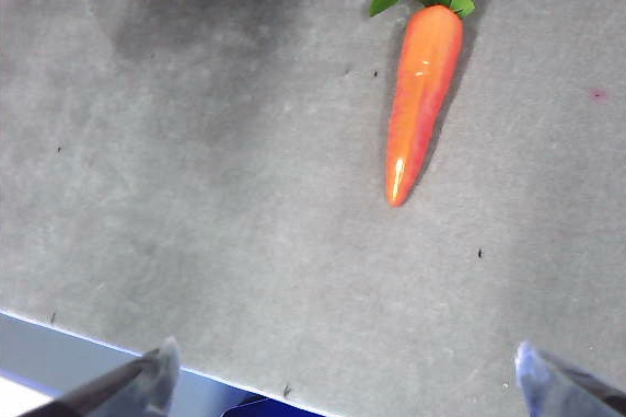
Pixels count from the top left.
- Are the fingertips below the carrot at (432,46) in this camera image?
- Yes.
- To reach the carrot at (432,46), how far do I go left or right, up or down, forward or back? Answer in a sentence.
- To bring the fingertips to the carrot, the gripper must move 2.2 inches to the right, 3.4 inches up and 9.9 inches forward.
